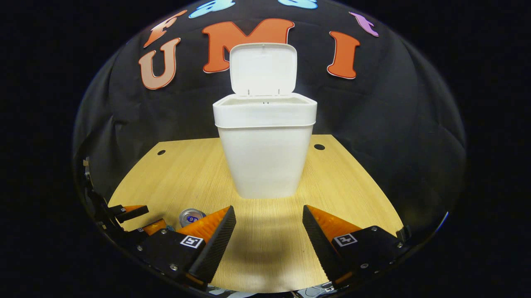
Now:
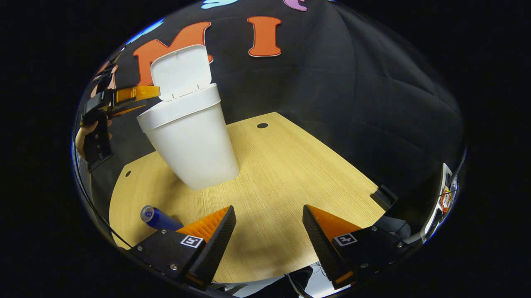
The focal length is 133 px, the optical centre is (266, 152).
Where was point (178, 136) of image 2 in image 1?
[256, 144]
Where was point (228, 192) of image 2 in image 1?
[282, 208]
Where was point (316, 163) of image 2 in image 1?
[365, 197]
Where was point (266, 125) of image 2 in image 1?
[323, 147]
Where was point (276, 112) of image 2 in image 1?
[332, 135]
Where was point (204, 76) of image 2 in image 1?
[288, 82]
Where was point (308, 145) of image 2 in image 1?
[360, 178]
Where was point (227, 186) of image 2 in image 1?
[281, 203]
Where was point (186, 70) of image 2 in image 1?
[270, 69]
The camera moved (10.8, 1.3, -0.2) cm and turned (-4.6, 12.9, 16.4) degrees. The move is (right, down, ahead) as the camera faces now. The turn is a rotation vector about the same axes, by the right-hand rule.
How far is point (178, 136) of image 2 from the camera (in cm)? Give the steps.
In image 1: (256, 144)
Lens distortion: too large to triangulate
Depth by eye ~ 22.6 cm
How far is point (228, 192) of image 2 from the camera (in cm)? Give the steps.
In image 1: (282, 208)
Lens distortion: too large to triangulate
Depth by eye ~ 32.3 cm
